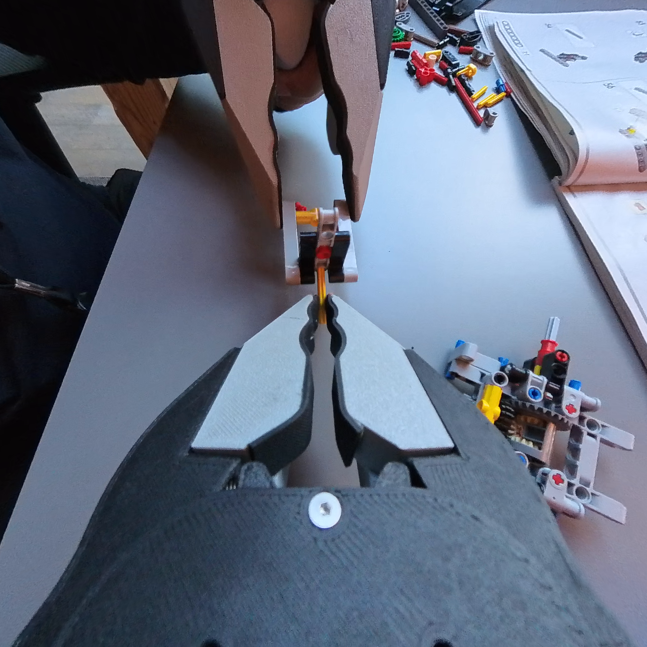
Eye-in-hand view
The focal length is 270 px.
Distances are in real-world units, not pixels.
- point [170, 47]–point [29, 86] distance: 0.206 m
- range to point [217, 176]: 0.221 m
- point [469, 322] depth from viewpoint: 0.172 m
